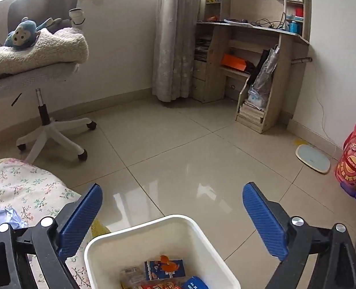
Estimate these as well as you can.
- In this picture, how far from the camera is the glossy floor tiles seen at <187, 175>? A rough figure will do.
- Looks like 81 cm.
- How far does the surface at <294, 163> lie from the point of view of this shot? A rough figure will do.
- 89 cm or so.
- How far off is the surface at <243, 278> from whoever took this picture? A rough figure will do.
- About 43 cm from the camera.
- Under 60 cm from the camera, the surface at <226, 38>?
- Nope
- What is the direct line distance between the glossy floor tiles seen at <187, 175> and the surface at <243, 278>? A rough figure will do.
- Roughly 52 cm in a straight line.
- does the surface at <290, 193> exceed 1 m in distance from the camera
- Nope
